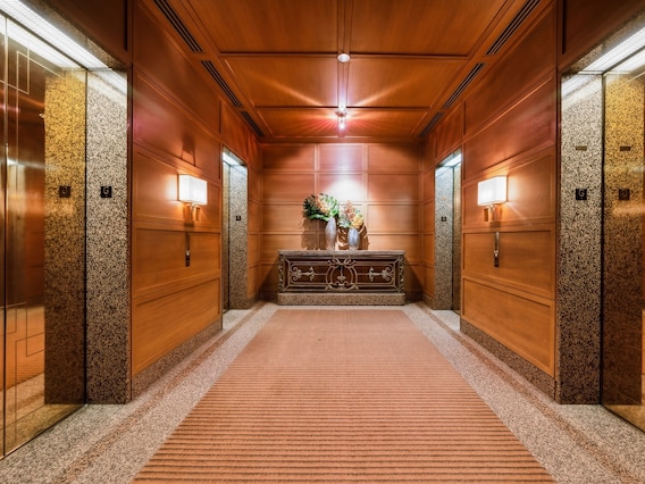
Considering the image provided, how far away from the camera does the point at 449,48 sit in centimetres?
323

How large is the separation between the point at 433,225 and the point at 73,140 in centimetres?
494

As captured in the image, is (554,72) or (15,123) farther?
(554,72)

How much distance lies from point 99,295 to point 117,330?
0.28 m

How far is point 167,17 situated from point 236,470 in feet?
11.0

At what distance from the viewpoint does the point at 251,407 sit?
97.5 inches

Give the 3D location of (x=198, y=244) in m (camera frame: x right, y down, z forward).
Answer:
(-1.35, 0.03, 3.80)

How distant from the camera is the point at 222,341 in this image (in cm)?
407

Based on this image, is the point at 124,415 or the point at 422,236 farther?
the point at 422,236

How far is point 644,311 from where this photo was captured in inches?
89.9

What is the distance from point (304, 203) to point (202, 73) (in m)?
3.18

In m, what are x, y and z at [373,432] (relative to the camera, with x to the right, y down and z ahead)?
(0.32, 1.19, 2.13)

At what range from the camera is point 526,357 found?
2884mm

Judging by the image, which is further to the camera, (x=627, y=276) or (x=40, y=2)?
(x=627, y=276)

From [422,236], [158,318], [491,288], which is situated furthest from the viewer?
[422,236]

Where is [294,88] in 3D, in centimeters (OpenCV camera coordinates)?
(-33, -187, 419)

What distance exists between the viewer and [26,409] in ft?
7.51

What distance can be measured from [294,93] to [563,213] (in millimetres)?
3308

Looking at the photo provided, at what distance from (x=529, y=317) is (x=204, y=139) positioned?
3.76 meters

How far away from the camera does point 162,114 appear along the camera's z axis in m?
3.05

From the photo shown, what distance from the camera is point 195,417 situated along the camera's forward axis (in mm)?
2357

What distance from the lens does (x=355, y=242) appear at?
631cm

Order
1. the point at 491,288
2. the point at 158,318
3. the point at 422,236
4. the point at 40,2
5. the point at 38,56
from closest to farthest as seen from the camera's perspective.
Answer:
the point at 40,2
the point at 38,56
the point at 158,318
the point at 491,288
the point at 422,236
